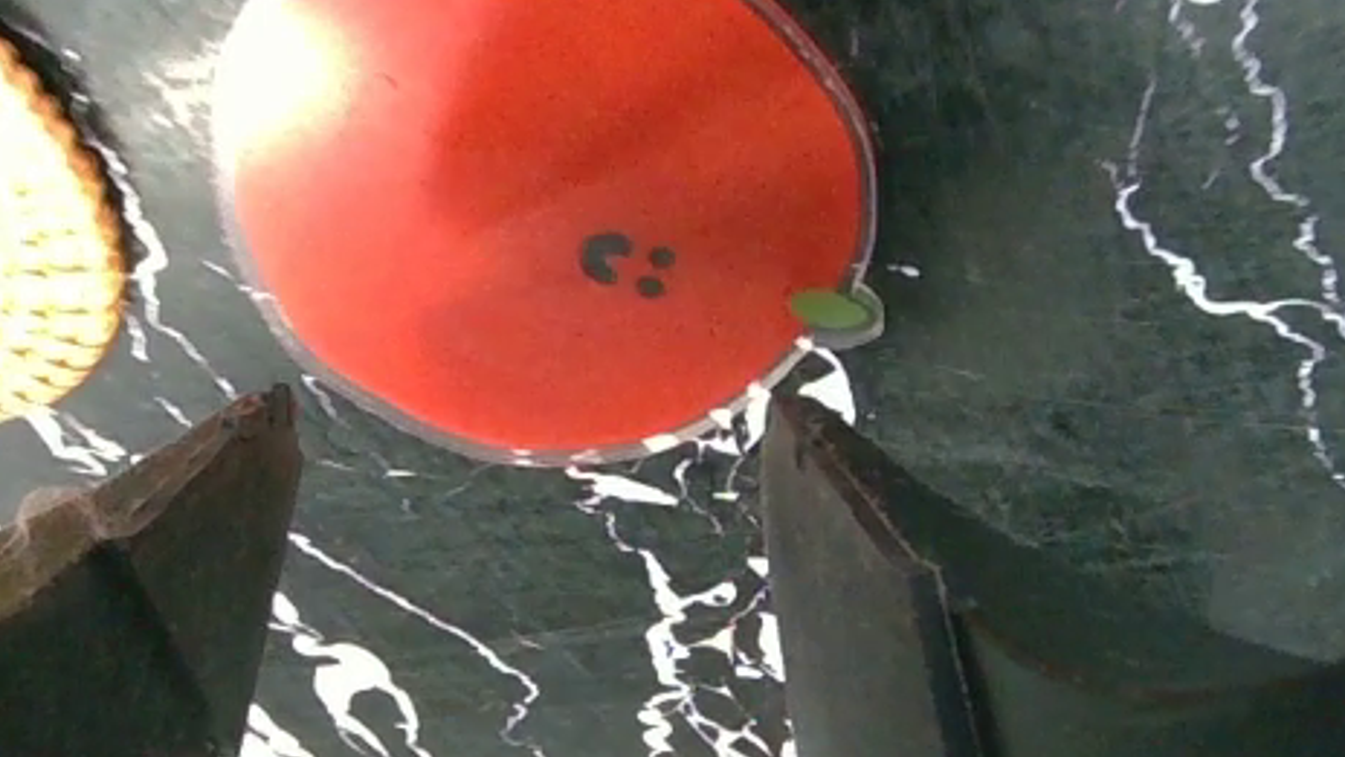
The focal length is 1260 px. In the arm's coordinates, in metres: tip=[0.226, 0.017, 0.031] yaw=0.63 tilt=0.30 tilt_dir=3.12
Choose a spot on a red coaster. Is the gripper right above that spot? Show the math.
Red coaster: at (543, 143)
Going straight down, the gripper lands at: (561, 305)
Error right in the image ≈ -0.002 m
Error up in the image ≈ 0.025 m
Image right, in the arm's axes = (cos(yaw), sin(yaw)) = (cos(0.63), sin(0.63)) = (0.808, 0.589)
Image up, in the arm's axes = (-sin(yaw), cos(yaw)) = (-0.589, 0.808)
Move = error right × image right + error up × image up = -0.002 × (0.808, 0.589) + 0.025 × (-0.589, 0.808) = (-0.016, 0.019) m
Goal = tip + move = (0.226, 0.017) + (-0.016, 0.019) = (0.210, 0.036) m
Length of the move = √((-0.016)² + 0.019²) = 0.025 m
Lined up (within 0.02 m)? 0.025 ≥ 0.02, so no
